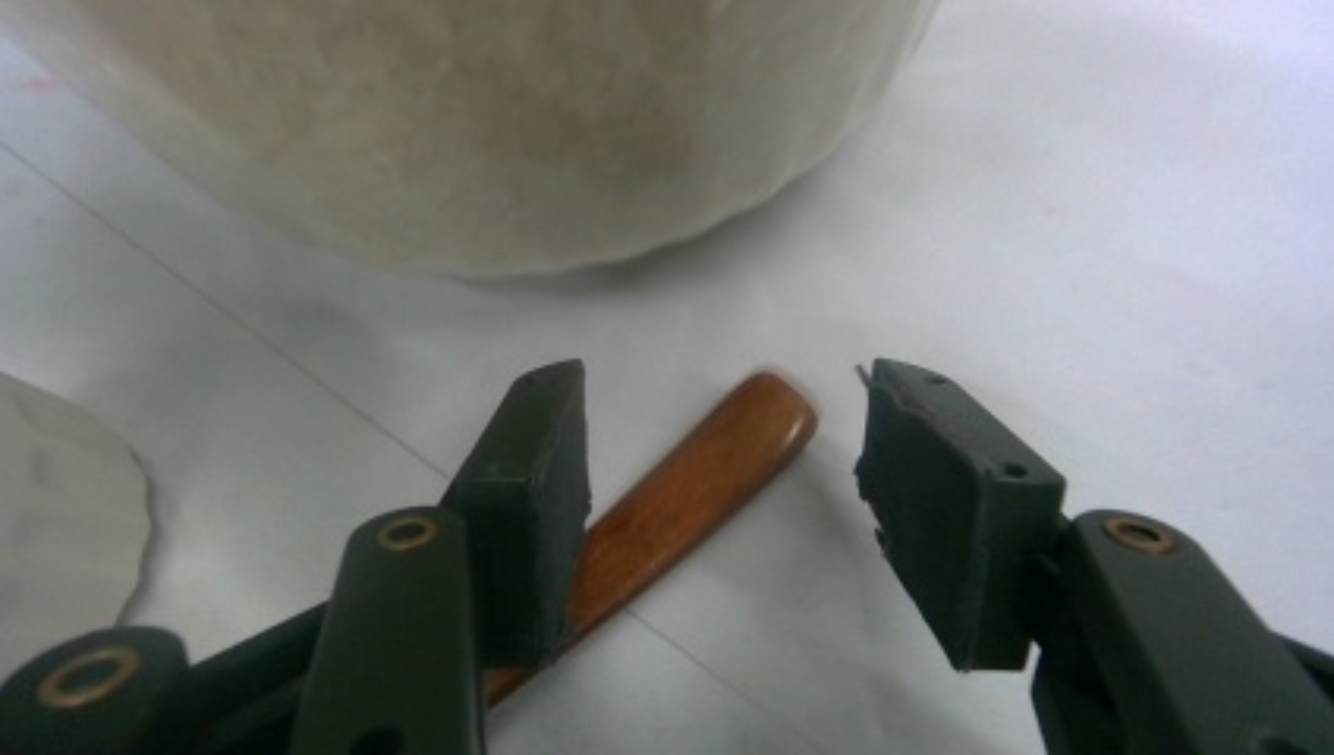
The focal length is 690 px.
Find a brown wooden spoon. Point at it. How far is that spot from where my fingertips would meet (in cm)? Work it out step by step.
Where the fingertips would meet: at (720, 416), depth: about 11.2 cm
Brown wooden spoon: at (678, 504), depth: about 11.5 cm
Ahead = object depth - fingertip depth = 11.5 - 11.2 = 0.3 cm
Right of the fingertips: about -0.7 cm
Down from the fingertips: about 1.5 cm
Total distance = sqrt(ahead^2 + right^2 + down^2) = sqrt(0.3^2 + (-0.7)^2 + 1.5^2) = 1.7 cm
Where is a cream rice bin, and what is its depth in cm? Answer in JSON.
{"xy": [504, 127], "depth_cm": 8.2}
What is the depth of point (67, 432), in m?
0.120
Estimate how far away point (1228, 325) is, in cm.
12.7
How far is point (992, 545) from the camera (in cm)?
7.0
